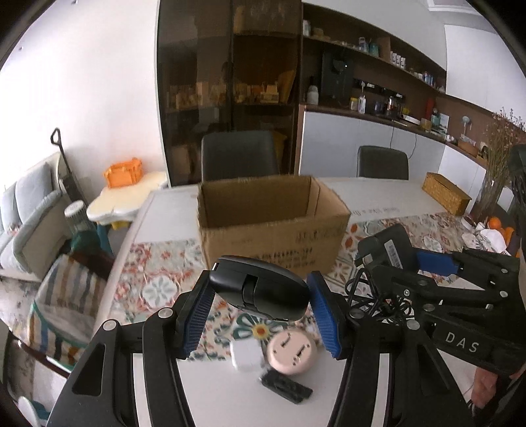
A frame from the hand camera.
Does moving the orange crate at x=123, y=174 to the image centre require decreasing its x-coordinate?

No.

Splitting the image down the middle, would the right piece hold more or less of the orange crate at x=123, y=174 than the left piece?

Less.

First claim: the black computer mouse at x=262, y=288 is not nearer the camera than the white power adapter at x=247, y=353. Second claim: the white power adapter at x=247, y=353 is not nearer the camera than the black computer mouse at x=262, y=288. Which is accurate, the first claim or the second claim?

The second claim.

